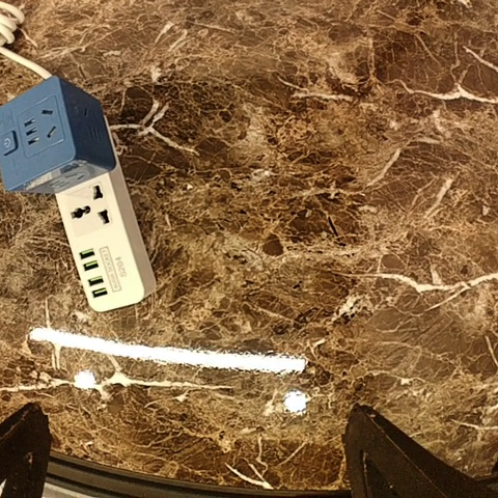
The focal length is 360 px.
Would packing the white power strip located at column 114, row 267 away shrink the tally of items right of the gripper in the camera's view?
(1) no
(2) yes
1
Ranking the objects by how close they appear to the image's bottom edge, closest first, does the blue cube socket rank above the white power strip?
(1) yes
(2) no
2
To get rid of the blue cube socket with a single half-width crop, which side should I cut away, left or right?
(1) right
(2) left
2
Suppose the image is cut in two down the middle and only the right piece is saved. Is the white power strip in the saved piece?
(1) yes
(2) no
2
